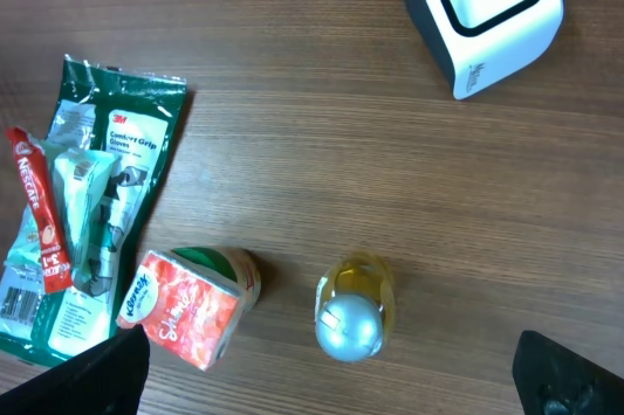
[request] closer one? the bottle at (354, 310) / the orange pack at (185, 303)
[reply] bottle
[request] the orange pack at (185, 303), width
Report lengths in metres. Digits only.
[reply] 0.073
[request] Let me check the distance from the orange pack at (185, 303) to the bottle at (354, 310). Report lengths in metres. Digits only.
[reply] 0.124
